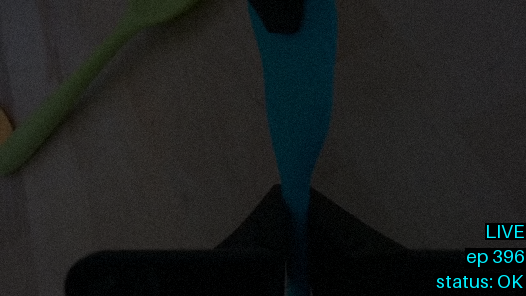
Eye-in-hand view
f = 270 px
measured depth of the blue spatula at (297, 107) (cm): 9
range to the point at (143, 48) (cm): 17
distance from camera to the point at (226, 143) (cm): 14
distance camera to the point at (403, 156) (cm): 11
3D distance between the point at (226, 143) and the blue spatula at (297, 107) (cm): 6
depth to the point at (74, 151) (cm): 17
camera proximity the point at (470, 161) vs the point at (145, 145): point at (470, 161)
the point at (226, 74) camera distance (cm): 15
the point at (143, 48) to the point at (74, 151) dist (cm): 8
